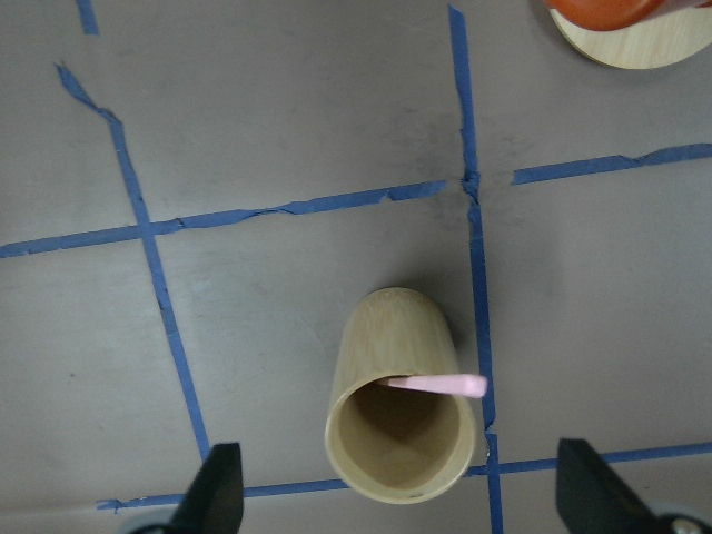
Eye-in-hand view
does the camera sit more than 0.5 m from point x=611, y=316 No
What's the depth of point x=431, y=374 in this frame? 0.263 m
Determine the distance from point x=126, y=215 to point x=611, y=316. 0.366 m
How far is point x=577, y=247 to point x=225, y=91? 0.269 m
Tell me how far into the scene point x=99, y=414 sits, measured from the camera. 0.429 m
